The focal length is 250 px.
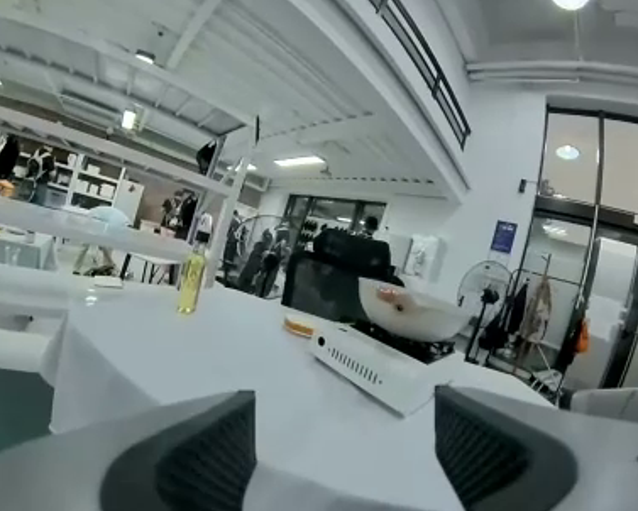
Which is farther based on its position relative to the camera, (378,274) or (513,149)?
(513,149)

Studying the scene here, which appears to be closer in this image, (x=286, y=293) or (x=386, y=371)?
(x=386, y=371)

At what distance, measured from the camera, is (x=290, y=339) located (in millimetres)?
649

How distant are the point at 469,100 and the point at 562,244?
299.1 centimetres

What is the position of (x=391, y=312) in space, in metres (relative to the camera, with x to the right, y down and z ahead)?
(0.148, 0.116, 0.500)

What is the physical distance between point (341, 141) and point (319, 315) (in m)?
3.314

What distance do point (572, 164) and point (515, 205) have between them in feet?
4.116

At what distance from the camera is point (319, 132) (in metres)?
3.362

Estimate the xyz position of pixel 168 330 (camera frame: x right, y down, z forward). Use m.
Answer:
(-0.312, 0.150, 0.482)

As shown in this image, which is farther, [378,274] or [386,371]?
[378,274]

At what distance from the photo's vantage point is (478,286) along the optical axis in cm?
320.8

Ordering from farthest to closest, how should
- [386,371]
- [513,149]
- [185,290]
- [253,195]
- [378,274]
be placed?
[253,195], [513,149], [378,274], [185,290], [386,371]

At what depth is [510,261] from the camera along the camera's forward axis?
3.015 meters

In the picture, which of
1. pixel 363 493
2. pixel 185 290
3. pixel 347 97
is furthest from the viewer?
pixel 347 97

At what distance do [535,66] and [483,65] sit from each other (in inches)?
34.56

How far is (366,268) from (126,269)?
2.422 metres

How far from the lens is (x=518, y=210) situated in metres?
3.060

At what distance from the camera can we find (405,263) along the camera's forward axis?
384.4cm

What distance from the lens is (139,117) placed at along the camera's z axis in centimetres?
396.1

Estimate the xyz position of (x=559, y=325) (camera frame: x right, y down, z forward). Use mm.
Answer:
(3236, 920, 2523)

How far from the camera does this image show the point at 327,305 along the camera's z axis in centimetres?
107.7

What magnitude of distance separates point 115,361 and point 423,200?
4.514m

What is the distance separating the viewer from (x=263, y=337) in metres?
0.605
